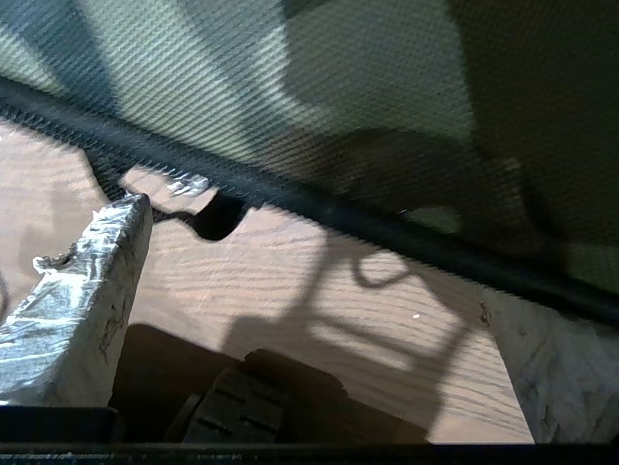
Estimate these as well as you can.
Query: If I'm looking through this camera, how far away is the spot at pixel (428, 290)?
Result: Approximately 28.7 centimeters
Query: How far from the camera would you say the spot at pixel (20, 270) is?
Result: Approximately 36.8 centimeters
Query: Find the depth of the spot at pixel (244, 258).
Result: Approximately 30.9 centimeters
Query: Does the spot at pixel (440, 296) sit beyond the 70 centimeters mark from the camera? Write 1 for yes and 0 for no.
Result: 0
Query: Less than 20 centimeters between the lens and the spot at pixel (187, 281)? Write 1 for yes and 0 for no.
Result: 0
